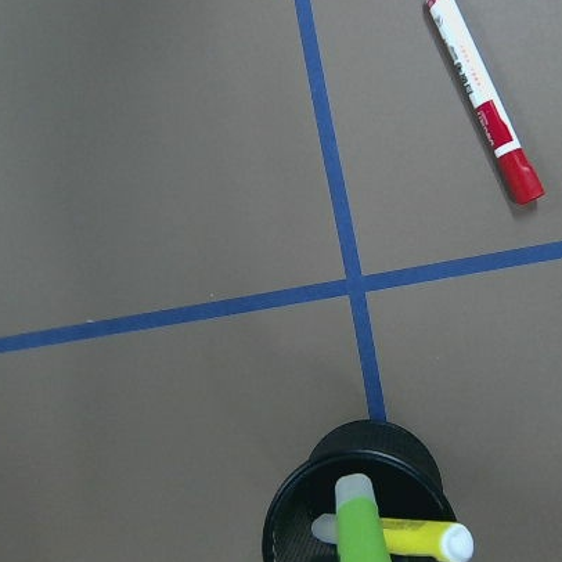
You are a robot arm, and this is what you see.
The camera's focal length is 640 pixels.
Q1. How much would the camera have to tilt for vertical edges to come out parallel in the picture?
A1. ~79 degrees

